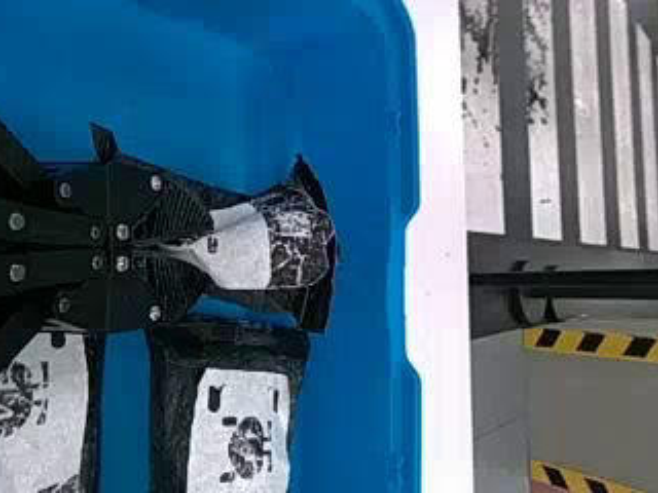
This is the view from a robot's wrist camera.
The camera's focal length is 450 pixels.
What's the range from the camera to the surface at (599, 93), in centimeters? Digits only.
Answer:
326.4
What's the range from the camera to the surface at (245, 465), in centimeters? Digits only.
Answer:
19.6
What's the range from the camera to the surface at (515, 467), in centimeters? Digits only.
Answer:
201.6
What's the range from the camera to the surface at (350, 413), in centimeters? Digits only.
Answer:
23.9
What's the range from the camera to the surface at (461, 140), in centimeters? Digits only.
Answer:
41.5
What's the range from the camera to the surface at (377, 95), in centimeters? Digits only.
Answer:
24.3
